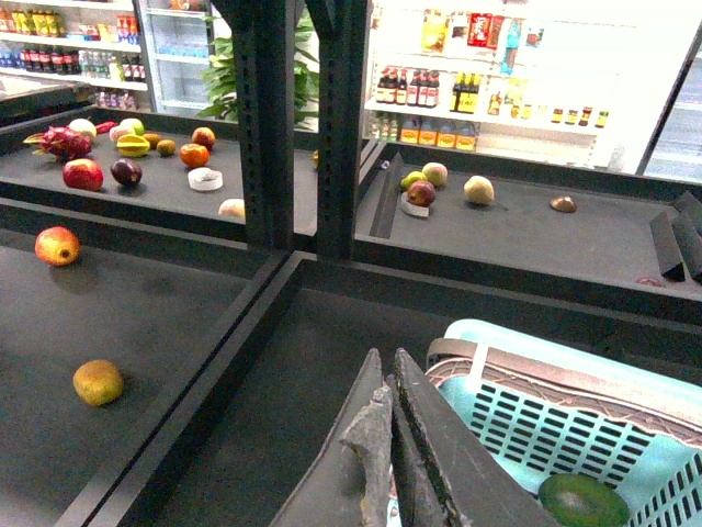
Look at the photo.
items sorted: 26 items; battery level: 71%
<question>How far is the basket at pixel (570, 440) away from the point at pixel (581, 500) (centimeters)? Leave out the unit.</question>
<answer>6.2</answer>
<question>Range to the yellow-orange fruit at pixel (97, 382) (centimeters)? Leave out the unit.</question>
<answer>60.5</answer>
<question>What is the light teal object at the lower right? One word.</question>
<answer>Basket</answer>
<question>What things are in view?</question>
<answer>There are assorted fruits on dark shelves, a basket with a green item inside, a gripper, a leafy plant, and shelves of bottles and other goods.</answer>
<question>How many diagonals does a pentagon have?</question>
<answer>A pentagon has five diagonals.</answer>
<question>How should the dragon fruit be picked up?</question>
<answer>Grip it gently around its middle so the soft skin and leafy scales aren't damaged.</answer>
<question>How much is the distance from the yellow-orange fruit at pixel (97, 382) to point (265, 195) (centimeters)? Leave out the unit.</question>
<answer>42.4</answer>
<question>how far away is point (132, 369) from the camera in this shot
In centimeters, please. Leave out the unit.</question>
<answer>67.7</answer>
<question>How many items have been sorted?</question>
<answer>26 items</answer>
